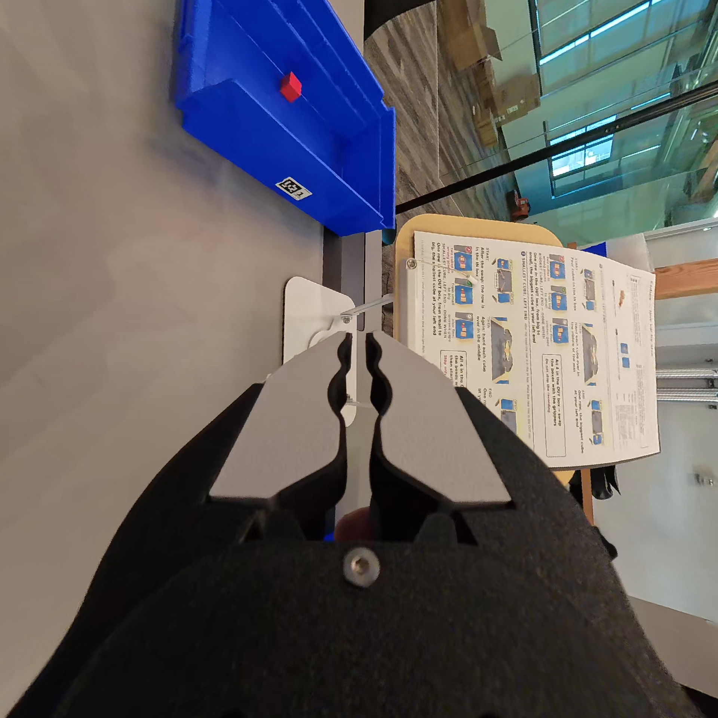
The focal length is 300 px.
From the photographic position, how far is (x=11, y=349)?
0.695 ft

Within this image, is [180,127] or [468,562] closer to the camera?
[468,562]

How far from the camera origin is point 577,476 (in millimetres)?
1296

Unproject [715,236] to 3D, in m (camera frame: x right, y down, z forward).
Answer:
(3.310, -1.138, 2.800)

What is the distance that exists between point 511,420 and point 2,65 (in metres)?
0.544

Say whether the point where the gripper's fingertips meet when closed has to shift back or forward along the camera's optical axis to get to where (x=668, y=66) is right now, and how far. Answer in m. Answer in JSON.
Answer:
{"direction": "forward", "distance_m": 4.086}

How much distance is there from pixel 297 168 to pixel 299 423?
373 mm

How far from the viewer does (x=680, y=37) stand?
4.137m

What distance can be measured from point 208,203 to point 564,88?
7054 mm

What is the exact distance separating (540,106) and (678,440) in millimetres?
5355

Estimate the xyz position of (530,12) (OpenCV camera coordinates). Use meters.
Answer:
(2.339, -4.711, 4.101)

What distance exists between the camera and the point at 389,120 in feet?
1.632

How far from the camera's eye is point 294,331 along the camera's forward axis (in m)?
0.425

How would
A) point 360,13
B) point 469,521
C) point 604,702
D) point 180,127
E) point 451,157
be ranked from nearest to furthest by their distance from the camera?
point 604,702 → point 469,521 → point 180,127 → point 360,13 → point 451,157

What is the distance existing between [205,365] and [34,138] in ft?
0.701

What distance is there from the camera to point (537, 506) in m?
0.062

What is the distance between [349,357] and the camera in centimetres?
11.8

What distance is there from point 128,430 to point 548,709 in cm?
32.2

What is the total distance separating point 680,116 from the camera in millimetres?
3666

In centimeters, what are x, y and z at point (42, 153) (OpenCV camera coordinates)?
(-24.2, -15.6, 23.0)

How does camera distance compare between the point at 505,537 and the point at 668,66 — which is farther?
the point at 668,66

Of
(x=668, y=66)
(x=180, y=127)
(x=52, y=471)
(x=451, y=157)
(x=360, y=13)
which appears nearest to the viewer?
(x=52, y=471)

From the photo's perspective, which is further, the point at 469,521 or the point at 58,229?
the point at 58,229

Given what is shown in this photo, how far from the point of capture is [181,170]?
31.4 cm

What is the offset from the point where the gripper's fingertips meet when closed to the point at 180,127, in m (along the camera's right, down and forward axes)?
(-0.188, -0.232, 0.172)

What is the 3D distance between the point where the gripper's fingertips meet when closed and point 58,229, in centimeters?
26.8

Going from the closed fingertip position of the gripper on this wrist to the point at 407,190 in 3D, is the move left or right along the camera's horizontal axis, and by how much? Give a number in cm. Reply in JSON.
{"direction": "right", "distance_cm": 40.1}
